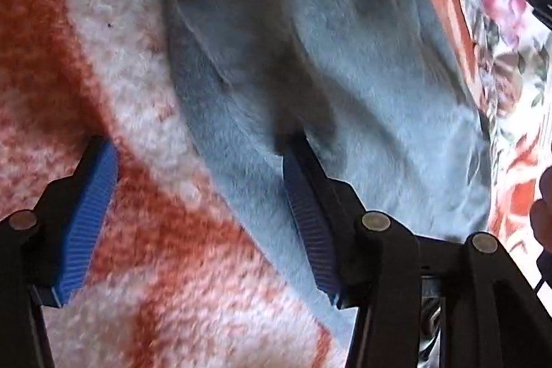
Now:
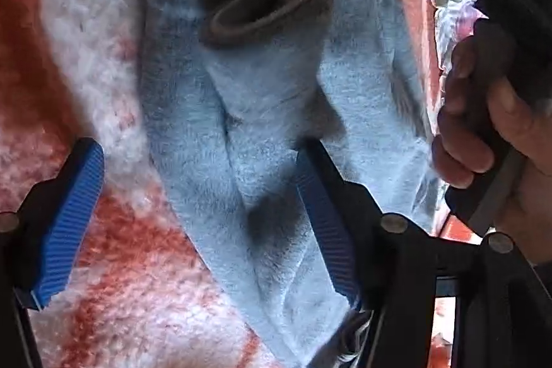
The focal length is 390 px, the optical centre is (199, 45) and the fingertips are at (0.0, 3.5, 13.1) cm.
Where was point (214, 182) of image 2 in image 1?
[261, 165]
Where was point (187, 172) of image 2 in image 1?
[231, 156]
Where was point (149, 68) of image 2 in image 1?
[178, 55]
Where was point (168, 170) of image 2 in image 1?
[212, 155]
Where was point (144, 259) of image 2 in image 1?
[200, 254]
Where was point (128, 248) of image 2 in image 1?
[183, 243]
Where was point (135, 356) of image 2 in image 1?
[204, 360]
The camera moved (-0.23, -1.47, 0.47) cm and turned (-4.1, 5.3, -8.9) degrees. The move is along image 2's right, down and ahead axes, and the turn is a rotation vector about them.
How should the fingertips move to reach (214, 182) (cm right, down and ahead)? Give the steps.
Same point in image 1: (261, 165)
Lens distortion: small
Without the rotation = (261, 165) rotated by (4.1, -5.3, 8.9) degrees = (207, 139)
Shift in y = 139 - 182 = -43 px
Pixels from centre = 139 - 45 = 94 px
Depth = (focal length * move down - pixels from centre * move ahead) / shift = (390 * (-1.47) - 94 * 0.47) / (-43) = (-573.3 - 44.18) / (-43) = -617.48 / (-43) = 14.4 cm
Right of the camera: about 0.6 cm
Down from the camera: about 5.3 cm
Offset = (right, down, depth) - fingertips = (0.6, 5.3, 14.4) - (0.0, 3.5, 13.1) = (0.6, 1.8, 1.3) cm
Would closing now pinch that exact spot? no
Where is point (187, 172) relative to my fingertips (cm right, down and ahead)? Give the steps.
Same point in image 1: (231, 156)
Lens distortion: small
Without the rotation = (231, 156) rotated by (4.1, -5.3, 8.9) degrees = (180, 127)
Shift in y = 127 - 172 = -45 px
Pixels from centre = 127 - 45 = 82 px
Depth = (focal length * move down - pixels from centre * move ahead) / shift = (390 * (-1.47) - 82 * 0.47) / (-45) = (-573.3 - 38.54) / (-45) = -611.84 / (-45) = 13.6 cm
Right of the camera: about -0.4 cm
Down from the camera: about 4.6 cm
Offset = (right, down, depth) - fingertips = (-0.4, 4.6, 13.6) - (0.0, 3.5, 13.1) = (-0.4, 1.1, 0.5) cm
Would closing now pinch that exact spot? maybe
